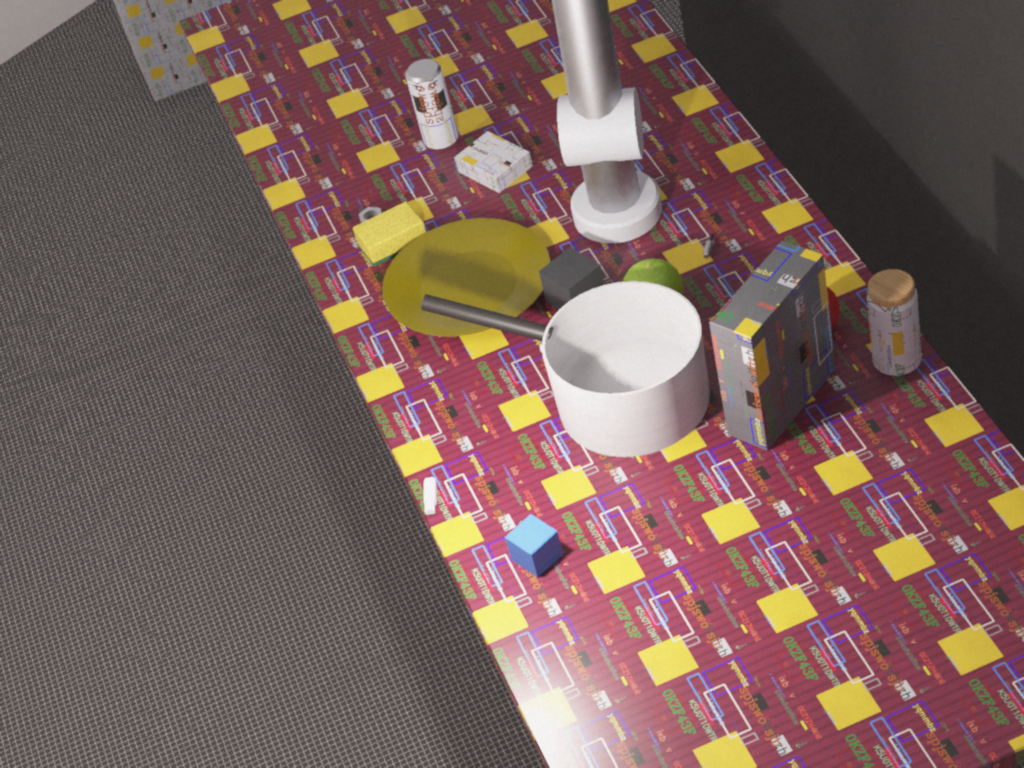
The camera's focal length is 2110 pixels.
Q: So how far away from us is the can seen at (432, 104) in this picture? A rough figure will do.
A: 3.1 m
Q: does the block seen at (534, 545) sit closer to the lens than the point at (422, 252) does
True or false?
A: true
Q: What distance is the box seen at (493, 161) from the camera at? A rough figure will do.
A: 3.0 m
